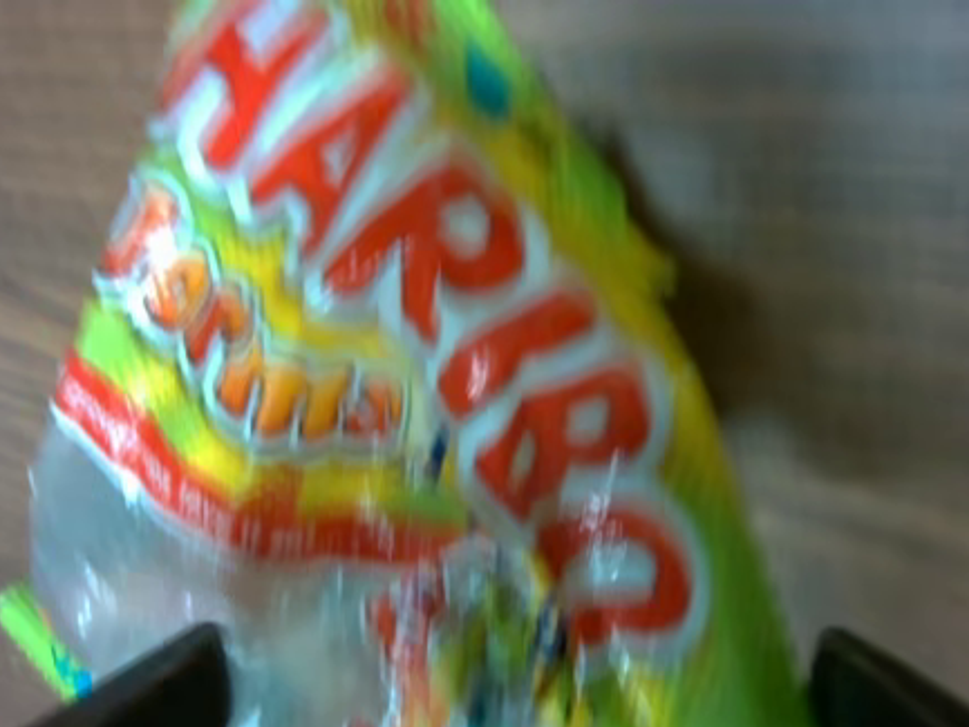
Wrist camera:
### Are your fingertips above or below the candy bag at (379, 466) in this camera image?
below

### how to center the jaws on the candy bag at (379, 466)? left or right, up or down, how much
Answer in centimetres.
left 1.5 centimeters and up 3.0 centimeters

